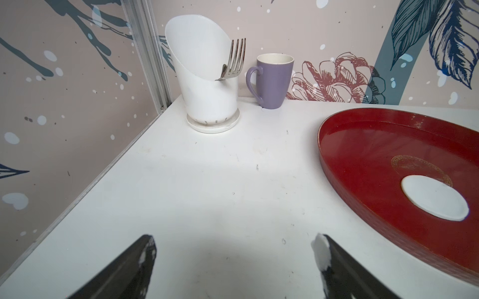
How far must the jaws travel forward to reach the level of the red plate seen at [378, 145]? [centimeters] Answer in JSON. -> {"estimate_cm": 20.8}
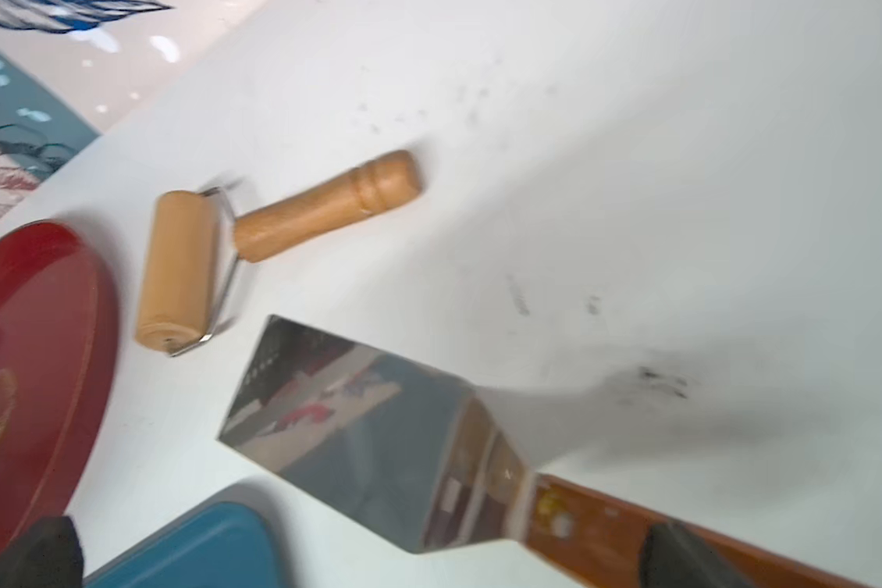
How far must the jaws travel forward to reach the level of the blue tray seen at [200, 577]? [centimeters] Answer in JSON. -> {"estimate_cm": 10.0}
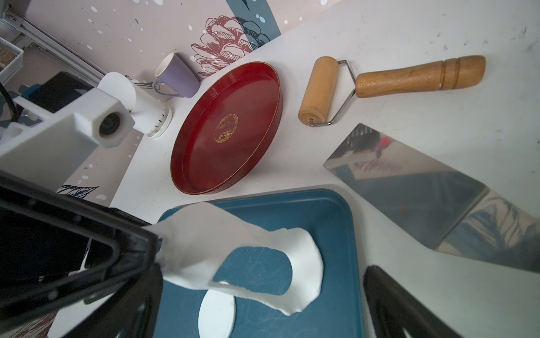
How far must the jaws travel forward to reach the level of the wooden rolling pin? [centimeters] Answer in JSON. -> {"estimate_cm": 14.6}
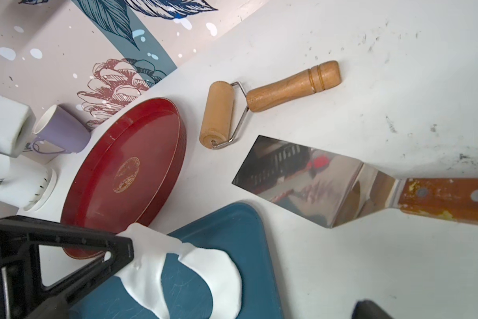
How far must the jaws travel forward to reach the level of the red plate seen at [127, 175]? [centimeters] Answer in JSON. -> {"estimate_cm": 36.5}
